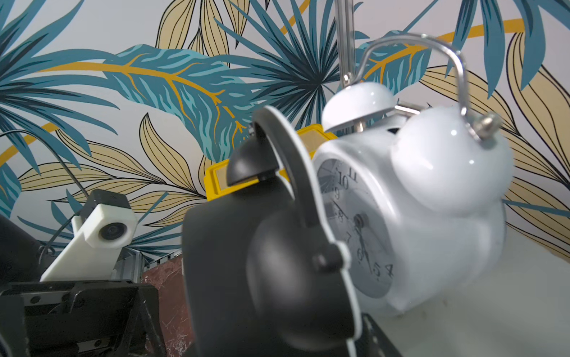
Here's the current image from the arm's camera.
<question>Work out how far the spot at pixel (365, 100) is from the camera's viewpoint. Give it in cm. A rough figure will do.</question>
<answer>Depth: 11 cm.</answer>
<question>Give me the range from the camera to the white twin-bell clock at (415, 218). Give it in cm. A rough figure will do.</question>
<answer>I'd say 8 cm.</answer>
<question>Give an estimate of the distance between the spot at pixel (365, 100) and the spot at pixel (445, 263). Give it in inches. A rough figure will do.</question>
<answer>Best guess: 3 in.</answer>
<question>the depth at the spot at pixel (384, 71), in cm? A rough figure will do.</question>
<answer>Around 59 cm.</answer>
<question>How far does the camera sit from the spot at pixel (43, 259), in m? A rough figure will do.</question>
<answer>Its depth is about 0.26 m.</answer>
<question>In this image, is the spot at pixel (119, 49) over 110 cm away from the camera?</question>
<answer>no</answer>
